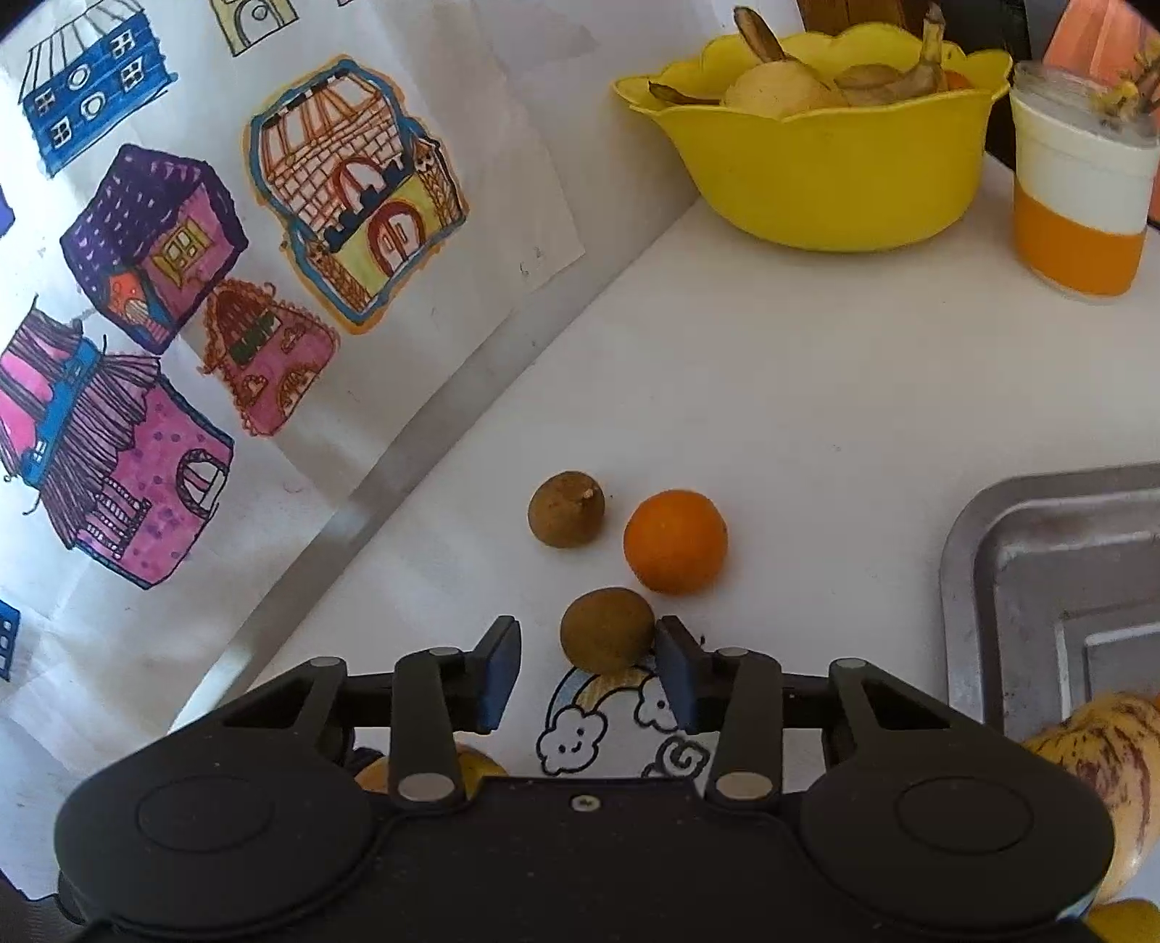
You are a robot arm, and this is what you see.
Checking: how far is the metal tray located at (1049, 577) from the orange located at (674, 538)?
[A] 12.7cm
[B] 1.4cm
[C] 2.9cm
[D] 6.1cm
A
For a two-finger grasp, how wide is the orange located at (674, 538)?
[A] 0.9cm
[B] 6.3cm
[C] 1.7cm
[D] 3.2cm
D
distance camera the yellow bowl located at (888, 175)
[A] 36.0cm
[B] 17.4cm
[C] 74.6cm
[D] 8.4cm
B
